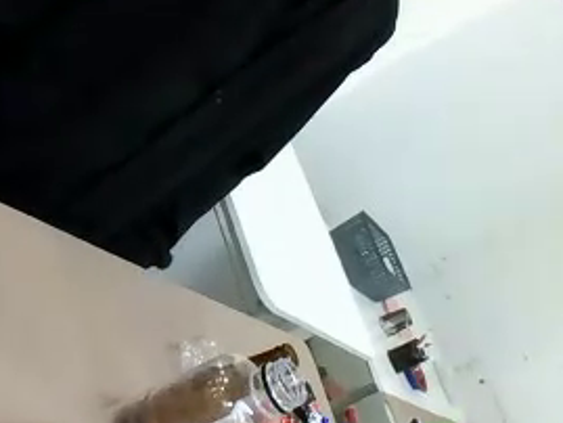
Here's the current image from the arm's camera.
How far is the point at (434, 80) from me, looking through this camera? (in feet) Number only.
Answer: 8.6
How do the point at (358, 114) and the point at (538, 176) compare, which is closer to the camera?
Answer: point at (358, 114)
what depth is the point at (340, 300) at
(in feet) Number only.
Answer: 5.7
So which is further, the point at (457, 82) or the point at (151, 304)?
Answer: point at (457, 82)
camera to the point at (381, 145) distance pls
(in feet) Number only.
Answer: 9.5
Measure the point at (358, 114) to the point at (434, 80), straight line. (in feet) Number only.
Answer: 1.0
